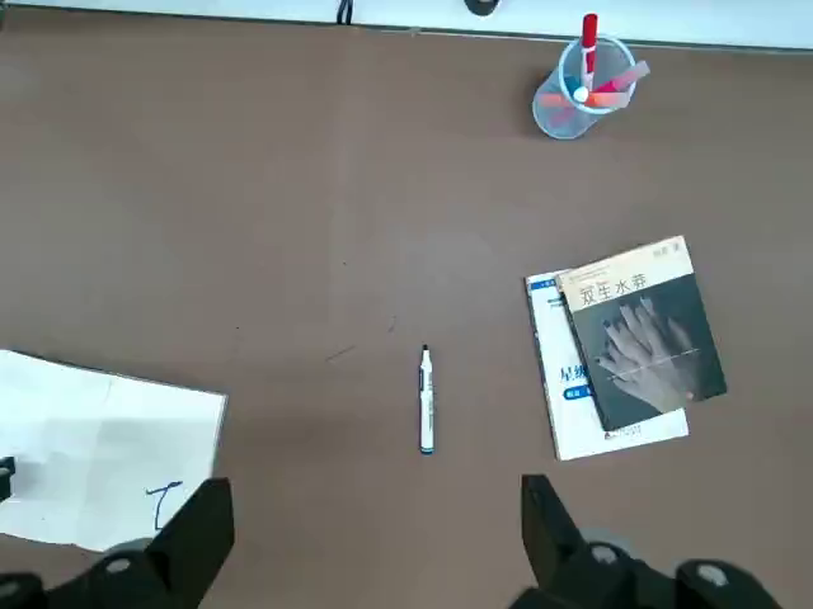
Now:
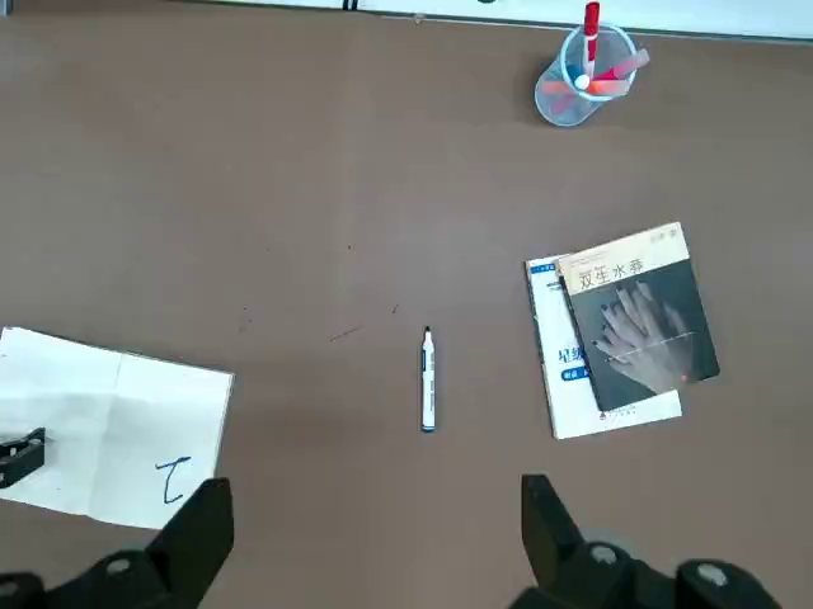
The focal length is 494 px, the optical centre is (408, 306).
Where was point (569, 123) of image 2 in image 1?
[568, 136]
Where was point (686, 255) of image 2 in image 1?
[690, 270]
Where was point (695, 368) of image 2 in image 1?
[702, 386]
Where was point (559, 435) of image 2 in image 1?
[562, 456]
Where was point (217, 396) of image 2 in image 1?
[210, 417]
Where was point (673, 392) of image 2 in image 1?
[680, 411]
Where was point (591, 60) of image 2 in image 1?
[589, 72]
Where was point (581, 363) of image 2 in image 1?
[583, 381]
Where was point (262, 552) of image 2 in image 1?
[255, 580]
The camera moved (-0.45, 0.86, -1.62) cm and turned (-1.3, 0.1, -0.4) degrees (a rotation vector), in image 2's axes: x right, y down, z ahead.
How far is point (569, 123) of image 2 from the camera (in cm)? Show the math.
Match in image 1: (568, 136)
Lens distortion: small
With the camera's turn undone = (568, 136) rotated by (1.3, -0.1, 0.4) degrees = (570, 125)
Disparity in y = 125 - 123 = 2 px, too small to triangulate
Estimated depth ≈ 64.1 cm
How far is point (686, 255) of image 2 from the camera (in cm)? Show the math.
Match in image 1: (690, 270)
Lens distortion: small
With the camera's turn undone = (690, 270) rotated by (1.3, -0.1, 0.4) degrees = (690, 261)
Disparity in y = 261 - 255 = 6 px, too small to triangulate
Estimated depth ≈ 62.6 cm
